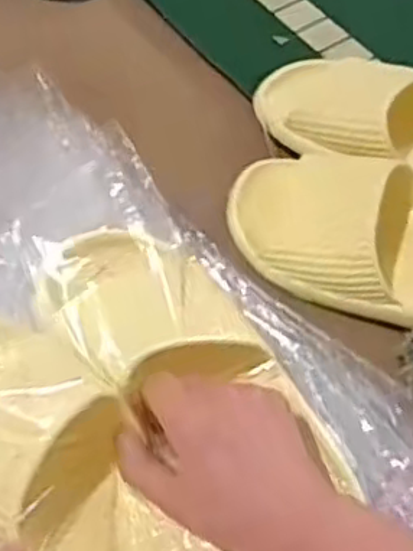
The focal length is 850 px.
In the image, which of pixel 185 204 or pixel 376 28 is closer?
pixel 185 204

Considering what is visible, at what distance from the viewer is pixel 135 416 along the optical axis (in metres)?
0.491

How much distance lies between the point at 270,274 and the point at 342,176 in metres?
0.087

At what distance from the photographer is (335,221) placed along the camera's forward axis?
1.917 ft

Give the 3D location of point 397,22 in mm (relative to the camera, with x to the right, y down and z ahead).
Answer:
(174, -231, 762)

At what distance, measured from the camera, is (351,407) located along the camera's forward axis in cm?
54.2

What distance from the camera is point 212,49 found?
2.406 ft

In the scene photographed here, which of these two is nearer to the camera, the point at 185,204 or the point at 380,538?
the point at 380,538

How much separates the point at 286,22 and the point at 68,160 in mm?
280

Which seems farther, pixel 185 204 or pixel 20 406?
pixel 185 204

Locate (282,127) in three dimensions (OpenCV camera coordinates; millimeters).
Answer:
(59, -116, 661)

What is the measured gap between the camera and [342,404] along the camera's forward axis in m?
0.542

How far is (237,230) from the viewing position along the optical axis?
629 millimetres

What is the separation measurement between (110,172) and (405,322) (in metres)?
0.224

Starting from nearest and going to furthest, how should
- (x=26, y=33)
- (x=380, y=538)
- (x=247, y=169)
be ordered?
(x=380, y=538) < (x=247, y=169) < (x=26, y=33)

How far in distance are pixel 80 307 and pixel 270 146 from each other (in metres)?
0.241

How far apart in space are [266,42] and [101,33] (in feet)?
0.479

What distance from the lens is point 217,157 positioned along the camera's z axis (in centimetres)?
67.2

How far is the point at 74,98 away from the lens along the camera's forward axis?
2.361 feet

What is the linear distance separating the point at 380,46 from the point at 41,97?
0.324 metres

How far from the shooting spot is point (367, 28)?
75.6cm

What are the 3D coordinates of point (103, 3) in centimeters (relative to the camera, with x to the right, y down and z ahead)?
(-9.3, -24.6, 76.0)

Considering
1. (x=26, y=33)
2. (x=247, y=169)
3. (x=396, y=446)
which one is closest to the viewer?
(x=396, y=446)
